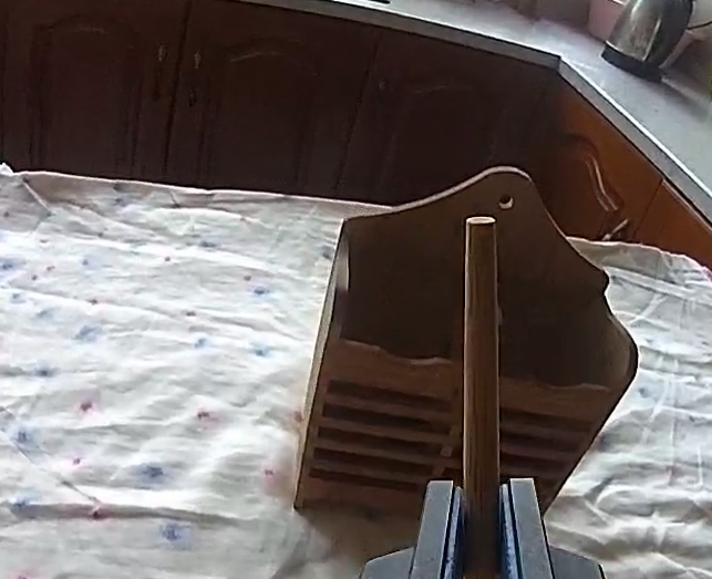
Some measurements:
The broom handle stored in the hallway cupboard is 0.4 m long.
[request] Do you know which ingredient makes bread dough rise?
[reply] Yeast, usually.
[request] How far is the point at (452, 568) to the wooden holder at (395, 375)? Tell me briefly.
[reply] It comes to 0.7 feet.
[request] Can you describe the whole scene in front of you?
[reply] I'm looking across a surface covered by a white cloth with small blue and red marks, in what looks like a kitchen. My gripper is holding a slim wooden rod in front of a wooden holder with a slatted front. Behind it are wooden cabinets and a countertop with a metal kettle on it.
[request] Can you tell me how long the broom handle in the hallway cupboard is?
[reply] 0.4 m
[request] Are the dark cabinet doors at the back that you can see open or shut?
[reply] They are shut.
